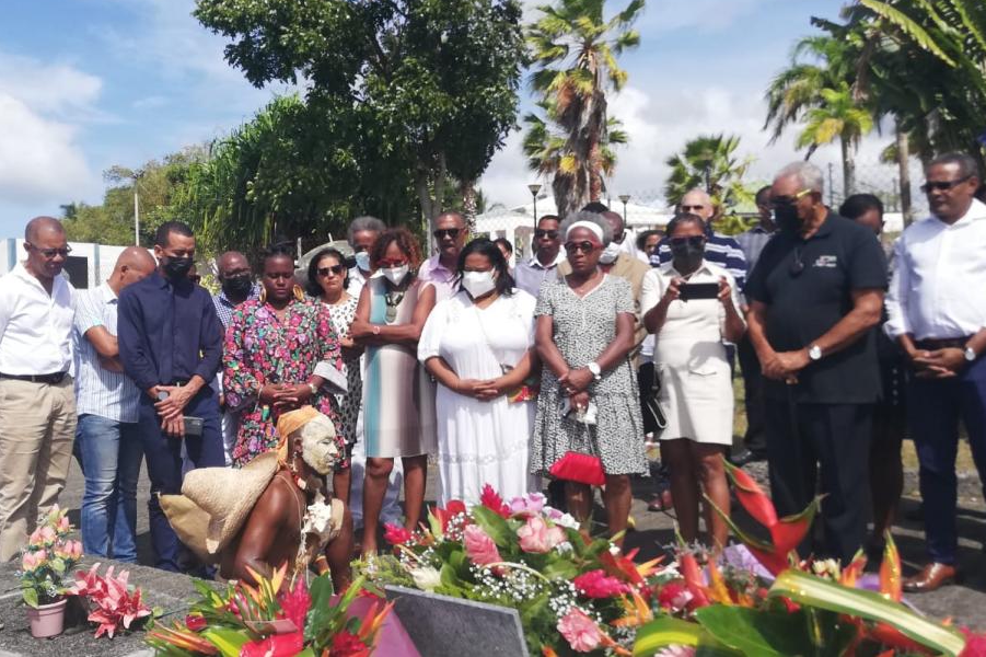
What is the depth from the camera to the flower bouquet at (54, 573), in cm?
272.7
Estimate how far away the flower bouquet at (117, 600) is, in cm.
268.4
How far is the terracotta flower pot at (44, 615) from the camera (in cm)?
270.1
